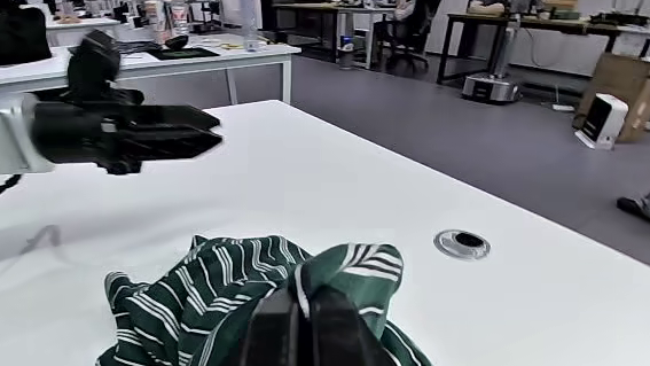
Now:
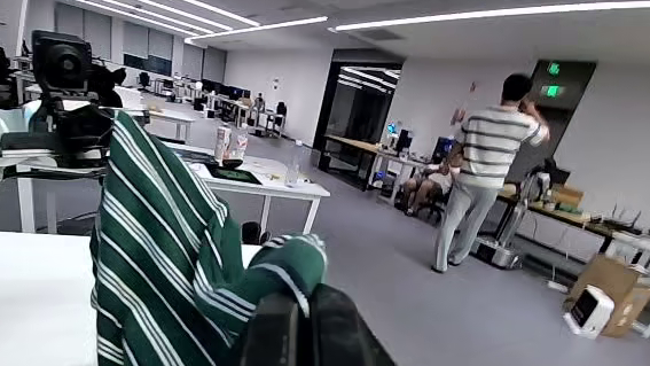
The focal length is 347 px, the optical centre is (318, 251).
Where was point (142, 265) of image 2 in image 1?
moved
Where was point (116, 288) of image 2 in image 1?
moved
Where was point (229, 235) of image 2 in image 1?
moved
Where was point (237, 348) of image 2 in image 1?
on the gripper
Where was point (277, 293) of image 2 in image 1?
on the gripper
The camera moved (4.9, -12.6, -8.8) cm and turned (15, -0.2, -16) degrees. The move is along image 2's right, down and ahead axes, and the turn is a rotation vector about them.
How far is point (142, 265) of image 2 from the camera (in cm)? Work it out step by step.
Same point in image 1: it moved, so can't triangulate
Depth by eye ≈ 13.6 cm
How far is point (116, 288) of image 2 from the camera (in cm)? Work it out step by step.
Same point in image 1: it moved, so can't triangulate
Depth by eye ≈ 13.2 cm
